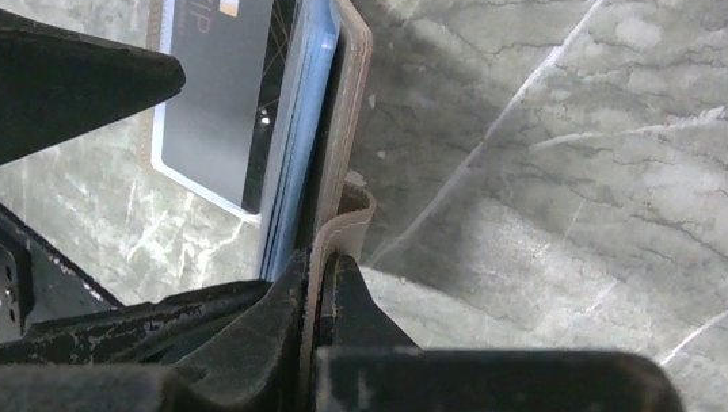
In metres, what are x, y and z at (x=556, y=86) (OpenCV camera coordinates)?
(0.051, -0.032, 0.157)

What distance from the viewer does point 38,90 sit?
0.503ft

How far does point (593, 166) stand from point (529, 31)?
0.130ft

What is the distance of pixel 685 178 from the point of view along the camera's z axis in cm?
14.6

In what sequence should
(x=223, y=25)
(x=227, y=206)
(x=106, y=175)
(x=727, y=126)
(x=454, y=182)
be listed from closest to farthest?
(x=727, y=126)
(x=454, y=182)
(x=223, y=25)
(x=227, y=206)
(x=106, y=175)

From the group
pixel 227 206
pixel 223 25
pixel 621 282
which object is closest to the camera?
pixel 621 282

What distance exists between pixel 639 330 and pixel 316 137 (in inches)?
4.02

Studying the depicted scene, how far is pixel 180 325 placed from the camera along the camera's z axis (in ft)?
0.395

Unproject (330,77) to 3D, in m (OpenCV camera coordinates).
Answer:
(-0.009, -0.033, 0.149)

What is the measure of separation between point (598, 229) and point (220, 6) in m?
0.144

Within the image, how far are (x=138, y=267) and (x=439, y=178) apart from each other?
0.610ft

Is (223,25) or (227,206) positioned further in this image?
(227,206)

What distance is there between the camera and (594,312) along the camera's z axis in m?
0.169

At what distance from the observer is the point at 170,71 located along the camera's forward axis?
172 millimetres

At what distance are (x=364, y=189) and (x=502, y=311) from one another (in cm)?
6.0

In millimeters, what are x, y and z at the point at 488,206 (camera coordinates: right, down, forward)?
(37, 0, 178)

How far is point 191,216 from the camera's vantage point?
10.37 inches

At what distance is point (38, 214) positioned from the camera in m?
0.350

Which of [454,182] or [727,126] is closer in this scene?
[727,126]

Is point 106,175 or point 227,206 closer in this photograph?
point 227,206

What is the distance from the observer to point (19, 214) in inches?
14.37

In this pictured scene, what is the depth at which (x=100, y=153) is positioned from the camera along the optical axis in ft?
0.960

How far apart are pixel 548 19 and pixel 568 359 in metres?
0.137
